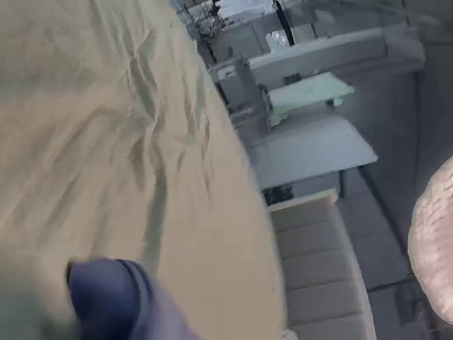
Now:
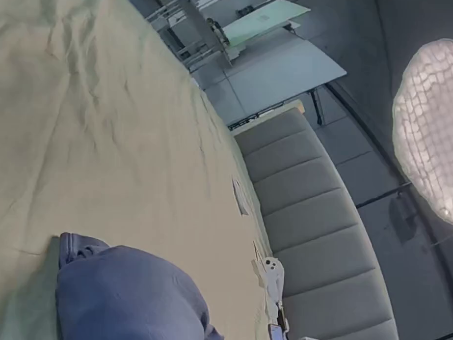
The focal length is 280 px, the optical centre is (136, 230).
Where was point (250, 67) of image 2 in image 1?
[288, 136]
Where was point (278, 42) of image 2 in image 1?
[318, 116]
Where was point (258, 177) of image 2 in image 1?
[285, 255]
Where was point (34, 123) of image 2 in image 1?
[192, 242]
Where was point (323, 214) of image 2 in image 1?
[335, 300]
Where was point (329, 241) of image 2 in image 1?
[337, 323]
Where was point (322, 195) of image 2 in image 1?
[338, 282]
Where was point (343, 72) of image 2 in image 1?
[374, 157]
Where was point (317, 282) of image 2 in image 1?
out of view
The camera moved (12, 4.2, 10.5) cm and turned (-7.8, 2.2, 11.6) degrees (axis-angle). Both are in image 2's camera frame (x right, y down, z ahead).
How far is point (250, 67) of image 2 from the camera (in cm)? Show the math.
In image 1: (288, 136)
Lens distortion: too large to triangulate
Depth by eye ≈ 301.5 cm
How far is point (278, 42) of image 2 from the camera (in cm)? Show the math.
In image 1: (318, 116)
Lens distortion: too large to triangulate
Depth by eye ≈ 294.3 cm
